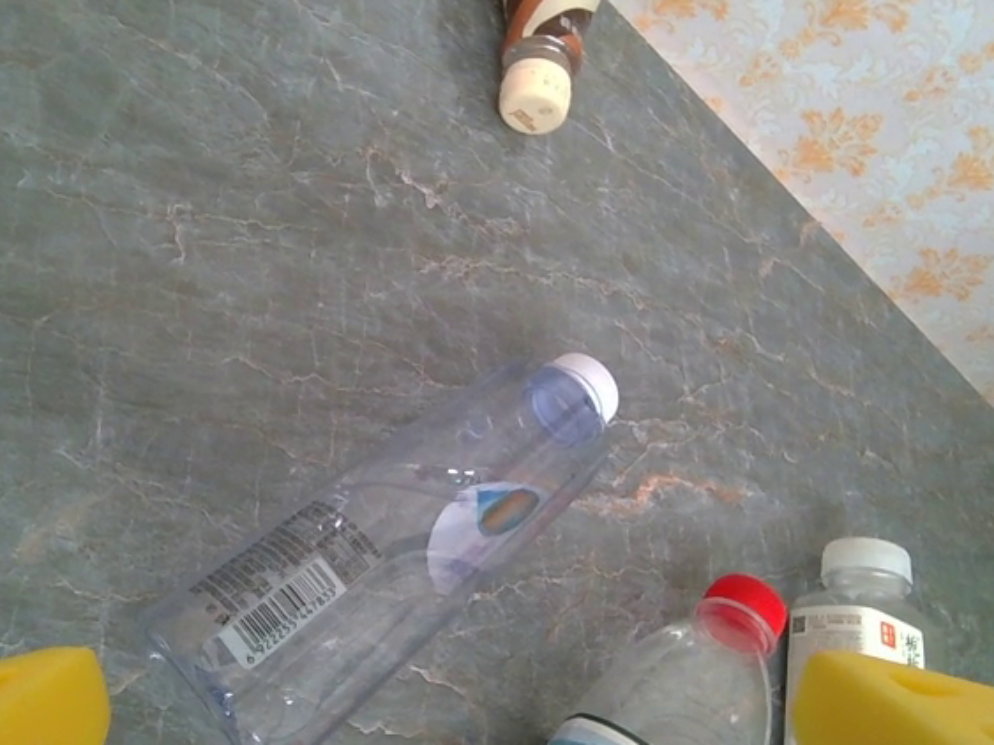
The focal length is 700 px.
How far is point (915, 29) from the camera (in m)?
0.38
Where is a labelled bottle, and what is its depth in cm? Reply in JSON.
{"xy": [297, 625], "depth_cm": 16.5}
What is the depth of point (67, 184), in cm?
21.3
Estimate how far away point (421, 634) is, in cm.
23.9
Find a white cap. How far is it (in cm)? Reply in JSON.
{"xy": [537, 83], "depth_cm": 30.8}
